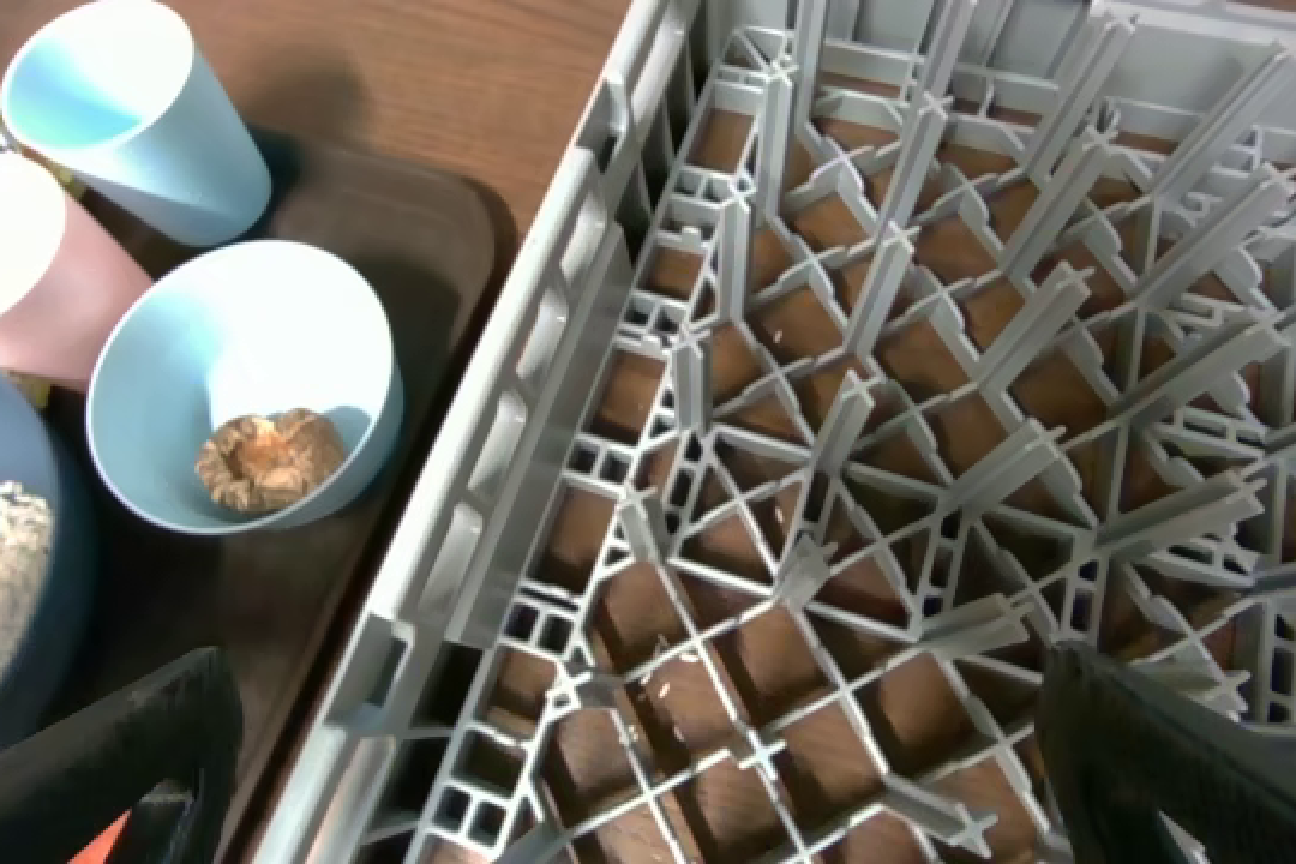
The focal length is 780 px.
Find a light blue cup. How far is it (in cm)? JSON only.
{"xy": [114, 99], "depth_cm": 33.4}
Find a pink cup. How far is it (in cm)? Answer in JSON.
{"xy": [13, 284], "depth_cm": 28.4}
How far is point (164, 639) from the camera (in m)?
0.309
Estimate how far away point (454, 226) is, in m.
0.364
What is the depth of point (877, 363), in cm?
32.0
